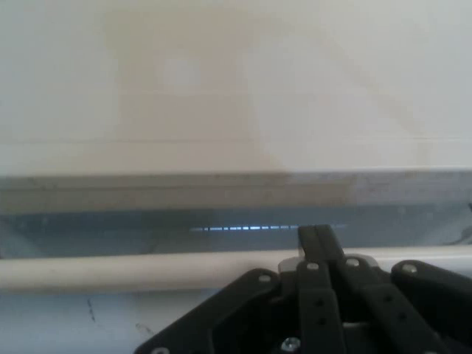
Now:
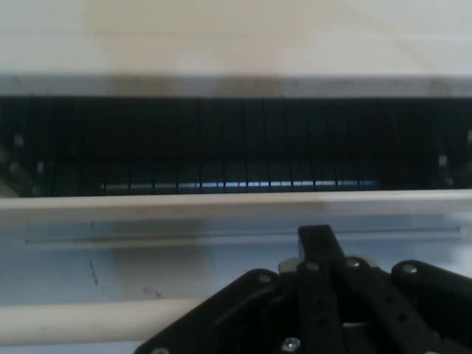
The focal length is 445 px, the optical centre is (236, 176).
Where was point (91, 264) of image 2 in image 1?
[89, 302]
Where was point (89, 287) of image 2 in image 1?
[87, 324]
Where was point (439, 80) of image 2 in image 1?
[359, 175]
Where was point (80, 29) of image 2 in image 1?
[81, 140]
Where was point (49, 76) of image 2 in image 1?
[57, 178]
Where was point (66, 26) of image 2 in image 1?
[70, 137]
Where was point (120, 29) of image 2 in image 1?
[112, 138]
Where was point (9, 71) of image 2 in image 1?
[26, 175]
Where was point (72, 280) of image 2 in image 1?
[72, 317]
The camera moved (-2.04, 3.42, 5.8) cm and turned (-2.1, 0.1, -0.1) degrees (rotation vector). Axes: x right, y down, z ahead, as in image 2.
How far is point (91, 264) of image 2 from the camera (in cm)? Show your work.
Same point in image 1: (89, 302)
Lens distortion: small
Corrected for the turn = (89, 302) rotated by (2.1, -0.1, 0.1) degrees = (89, 284)
Parallax in y = 284 − 264 = 20 px
Pixels from centre = 284 − 176 = 108 px
Depth = (focal length × move down − pixels from centre × move ahead) ÷ parallax = (445 × 3.42 − 108 × 5.8) ÷ 20 = (1521.9 − 626.4) ÷ 20 = 895.5 ÷ 20 = 44.8 cm
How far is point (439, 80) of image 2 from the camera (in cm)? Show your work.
Same point in image 1: (359, 175)
Lens distortion: small
Corrected for the turn = (359, 175) rotated by (2.1, -0.1, 0.1) degrees = (358, 159)
Parallax in x = 358 − 439 = -81 px
Pixels from centre = 358 − 236 = 122 px
Depth = (focal length × move right − pixels from centre × move ahead) ÷ parallax = (445 × (-2.04) − 122 × 5.8) ÷ (-81) = (-907.8 − 707.6) ÷ (-81) = -1615.4 ÷ (-81) = 19.9 cm
